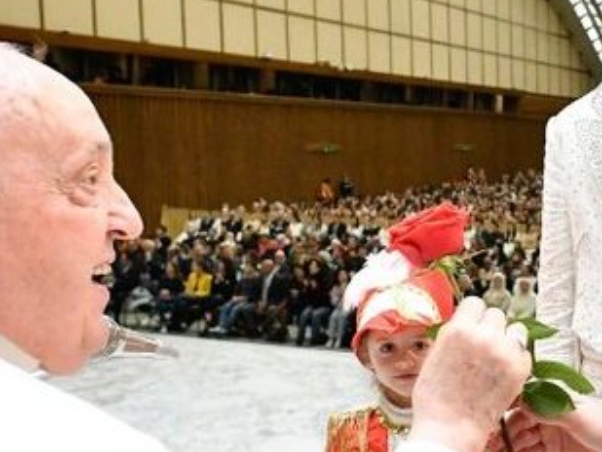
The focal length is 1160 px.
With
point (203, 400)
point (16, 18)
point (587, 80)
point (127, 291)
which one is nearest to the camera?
point (203, 400)

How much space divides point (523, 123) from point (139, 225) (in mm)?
30371

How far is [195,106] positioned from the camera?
889 inches

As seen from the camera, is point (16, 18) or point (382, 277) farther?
point (16, 18)

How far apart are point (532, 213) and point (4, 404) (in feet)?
58.1

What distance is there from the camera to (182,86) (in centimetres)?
2247

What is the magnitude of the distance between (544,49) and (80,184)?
32.5 meters

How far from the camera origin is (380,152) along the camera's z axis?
86.6 feet

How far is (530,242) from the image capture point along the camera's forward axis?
469 inches

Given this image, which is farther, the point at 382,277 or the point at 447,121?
the point at 447,121

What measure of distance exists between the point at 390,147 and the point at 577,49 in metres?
9.96

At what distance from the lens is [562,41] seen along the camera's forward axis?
110 feet

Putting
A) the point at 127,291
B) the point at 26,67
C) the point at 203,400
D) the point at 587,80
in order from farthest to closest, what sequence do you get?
the point at 587,80
the point at 127,291
the point at 203,400
the point at 26,67

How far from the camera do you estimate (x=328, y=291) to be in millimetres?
10720

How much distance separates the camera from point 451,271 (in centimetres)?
207

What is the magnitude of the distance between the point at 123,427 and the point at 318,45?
24.2 meters

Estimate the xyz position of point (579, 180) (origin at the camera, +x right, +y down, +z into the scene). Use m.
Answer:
(0.68, -0.12, 2.82)

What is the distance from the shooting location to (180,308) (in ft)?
39.6

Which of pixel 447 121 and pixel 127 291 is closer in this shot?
pixel 127 291

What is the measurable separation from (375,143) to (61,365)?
25040 mm

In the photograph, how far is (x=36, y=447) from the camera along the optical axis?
3.56 ft

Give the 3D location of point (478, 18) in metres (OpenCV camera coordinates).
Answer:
(4.55, -5.31, 30.04)

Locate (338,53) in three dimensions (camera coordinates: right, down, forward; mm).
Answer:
(850, -3641, 25464)
